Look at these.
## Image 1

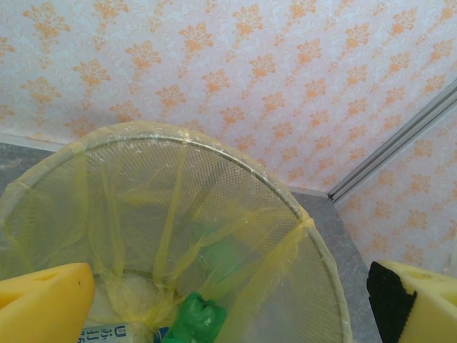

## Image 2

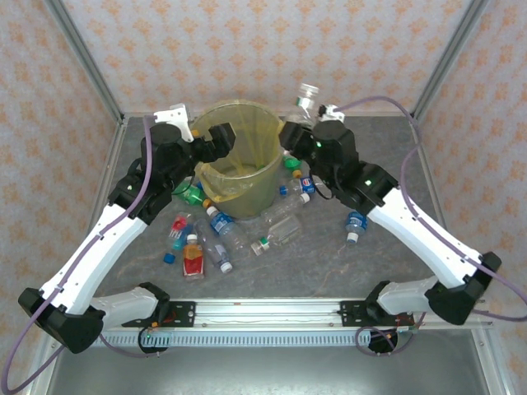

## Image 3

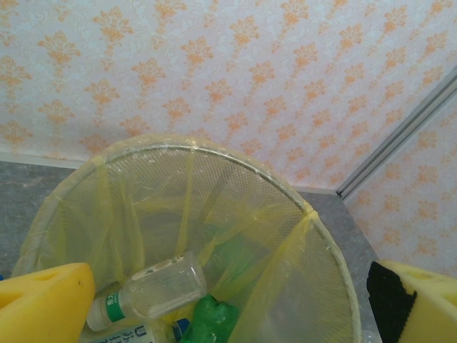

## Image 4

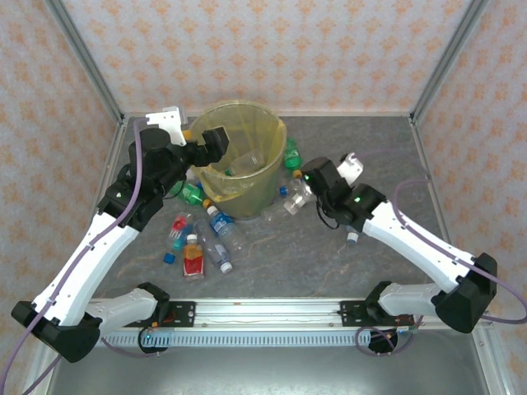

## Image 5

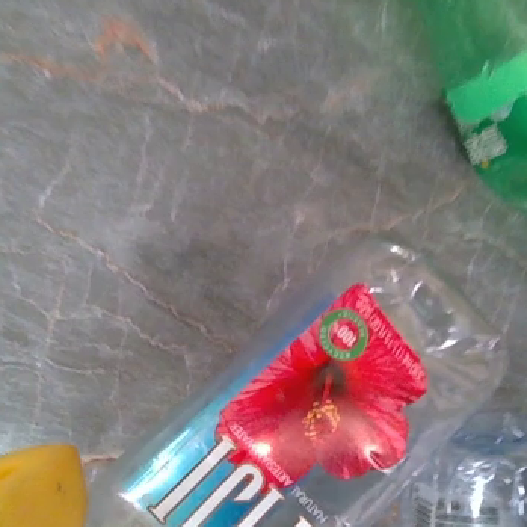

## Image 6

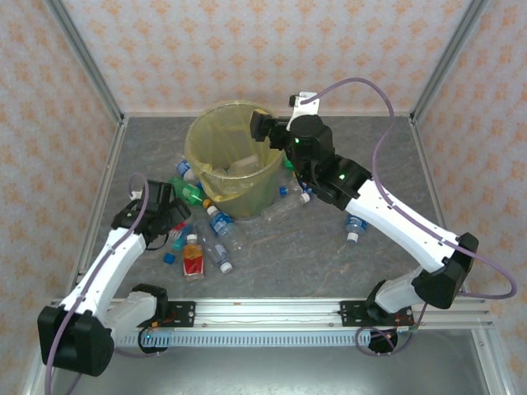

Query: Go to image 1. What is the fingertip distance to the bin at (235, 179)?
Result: 21.8 centimetres away.
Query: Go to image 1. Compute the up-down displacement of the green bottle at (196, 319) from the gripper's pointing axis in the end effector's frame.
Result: Target offset 24.4 centimetres down.
